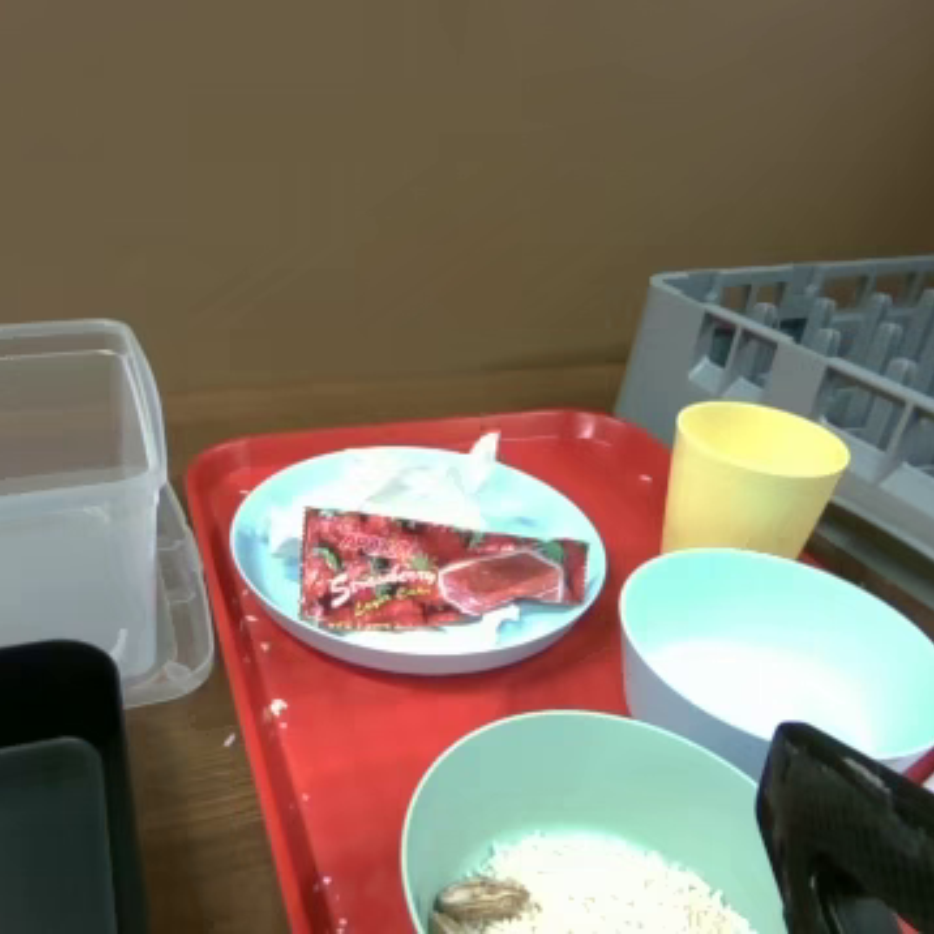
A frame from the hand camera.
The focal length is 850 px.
hand lateral shift for the plate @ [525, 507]: Right by 9cm.
jaw tip to the red tray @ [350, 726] distance: 25cm.
the red wrapper left/right from fingers: Right by 2cm.
forward gripper travel left to the plate: 34cm.
